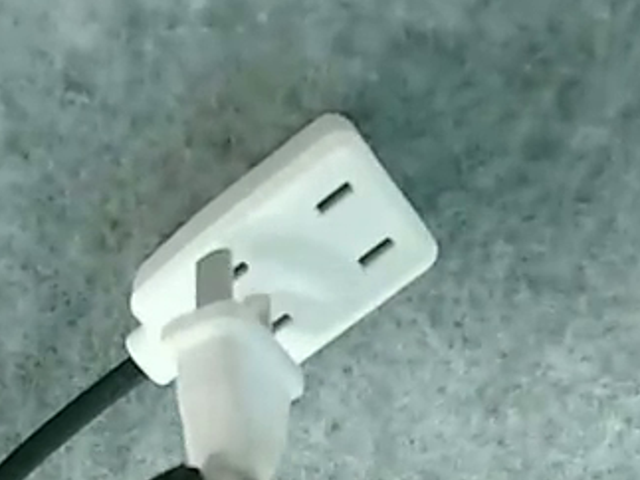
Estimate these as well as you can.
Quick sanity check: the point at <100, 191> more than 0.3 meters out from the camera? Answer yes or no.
No

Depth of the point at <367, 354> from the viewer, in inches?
6.9

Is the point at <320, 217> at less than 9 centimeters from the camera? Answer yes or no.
No

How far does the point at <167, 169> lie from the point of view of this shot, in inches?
6.3

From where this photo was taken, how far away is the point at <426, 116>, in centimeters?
16.5

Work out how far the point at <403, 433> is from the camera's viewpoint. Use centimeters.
18.3

